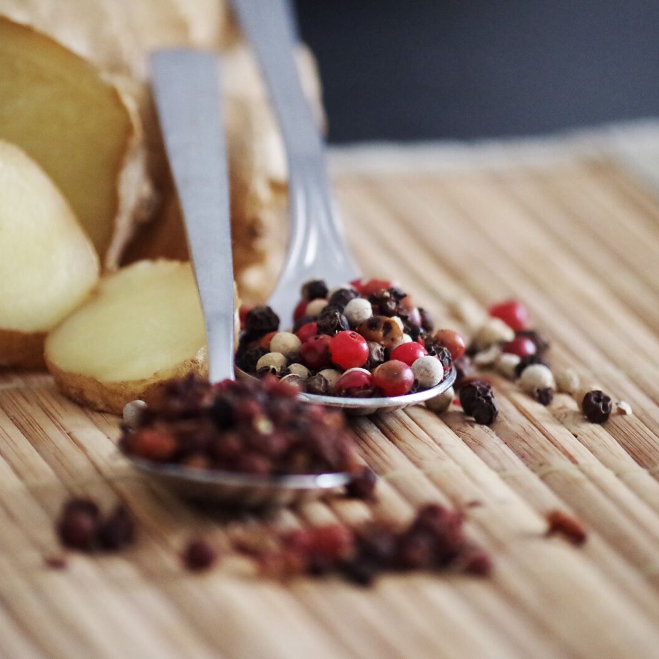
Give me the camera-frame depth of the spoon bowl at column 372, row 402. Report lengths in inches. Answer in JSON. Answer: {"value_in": 8.9}
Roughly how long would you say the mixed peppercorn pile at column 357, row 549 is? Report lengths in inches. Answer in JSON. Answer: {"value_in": 1.5}
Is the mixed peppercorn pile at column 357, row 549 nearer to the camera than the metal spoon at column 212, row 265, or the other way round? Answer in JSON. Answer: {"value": "mixed peppercorn pile"}
